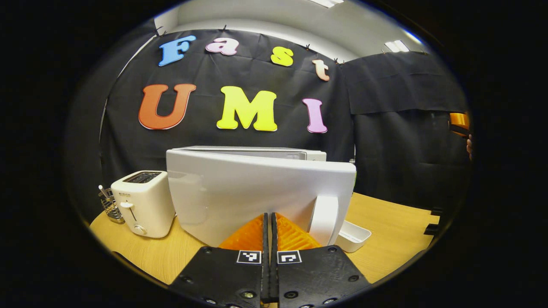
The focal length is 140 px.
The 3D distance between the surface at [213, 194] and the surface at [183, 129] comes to 568 millimetres.
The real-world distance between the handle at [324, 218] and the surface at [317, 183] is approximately 43 millimetres.
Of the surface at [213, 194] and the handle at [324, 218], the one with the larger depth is the surface at [213, 194].
